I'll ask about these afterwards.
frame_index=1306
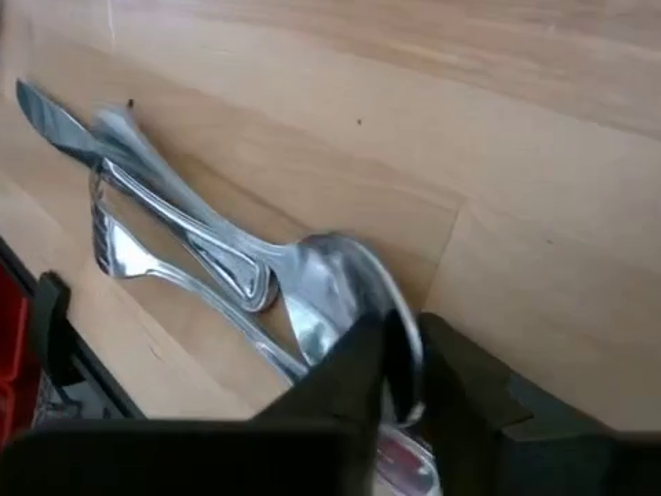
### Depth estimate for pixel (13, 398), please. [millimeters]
1458

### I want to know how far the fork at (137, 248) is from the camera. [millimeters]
178

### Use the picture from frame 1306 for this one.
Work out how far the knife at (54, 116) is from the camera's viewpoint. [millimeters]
231

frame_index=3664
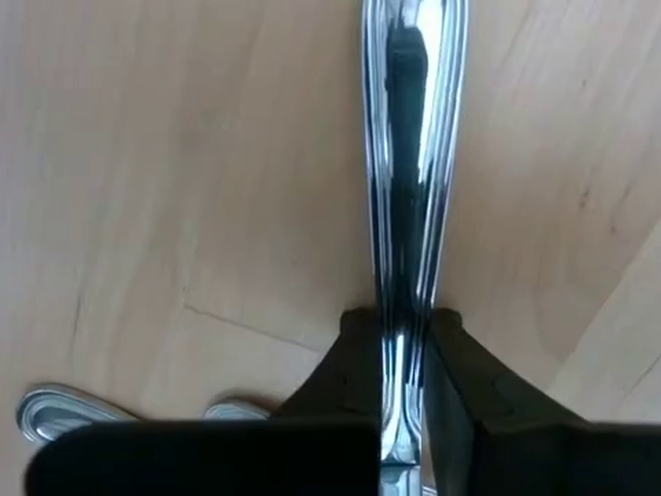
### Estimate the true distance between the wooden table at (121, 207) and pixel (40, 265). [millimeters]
23

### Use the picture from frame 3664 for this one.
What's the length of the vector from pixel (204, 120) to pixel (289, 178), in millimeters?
18

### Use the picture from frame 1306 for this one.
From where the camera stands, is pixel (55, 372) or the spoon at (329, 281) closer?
spoon at (329, 281)

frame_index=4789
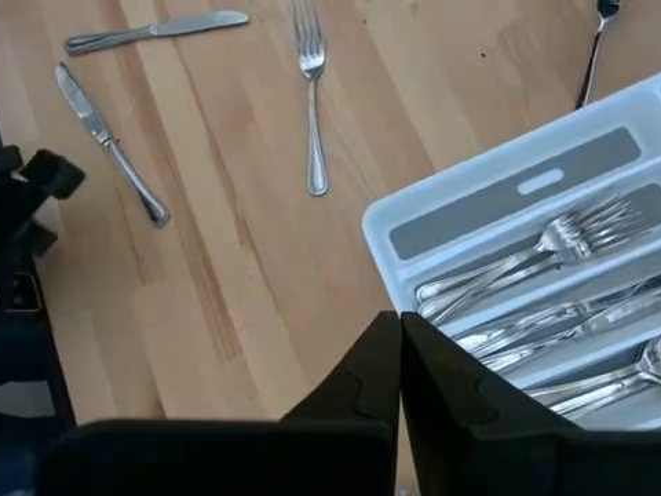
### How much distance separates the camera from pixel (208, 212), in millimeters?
455

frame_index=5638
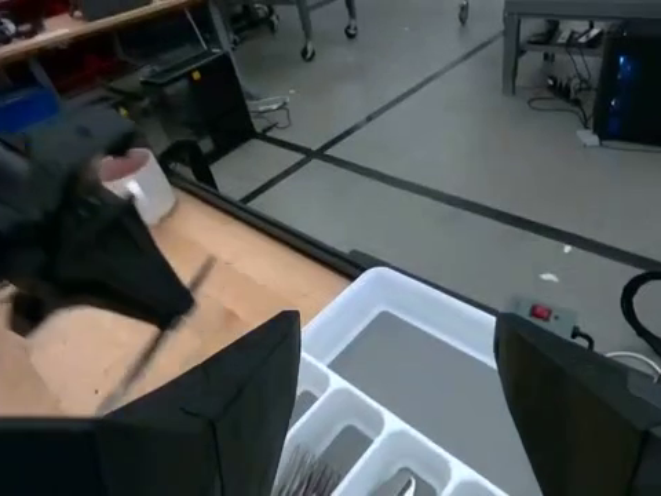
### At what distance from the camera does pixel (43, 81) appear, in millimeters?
2616

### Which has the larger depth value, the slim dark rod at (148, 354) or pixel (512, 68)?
pixel (512, 68)

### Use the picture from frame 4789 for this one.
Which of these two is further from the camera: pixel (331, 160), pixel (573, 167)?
pixel (331, 160)

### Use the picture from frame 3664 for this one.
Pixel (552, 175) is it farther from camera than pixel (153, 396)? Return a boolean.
False

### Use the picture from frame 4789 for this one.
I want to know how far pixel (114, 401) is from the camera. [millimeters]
445

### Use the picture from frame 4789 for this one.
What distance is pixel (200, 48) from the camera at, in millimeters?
486

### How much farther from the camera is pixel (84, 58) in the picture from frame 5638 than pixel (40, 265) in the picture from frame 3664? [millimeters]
2854

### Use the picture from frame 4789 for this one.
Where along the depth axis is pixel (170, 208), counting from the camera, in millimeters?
464

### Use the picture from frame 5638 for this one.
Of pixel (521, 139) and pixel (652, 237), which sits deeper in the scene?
pixel (521, 139)

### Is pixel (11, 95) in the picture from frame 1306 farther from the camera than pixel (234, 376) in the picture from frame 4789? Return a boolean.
False

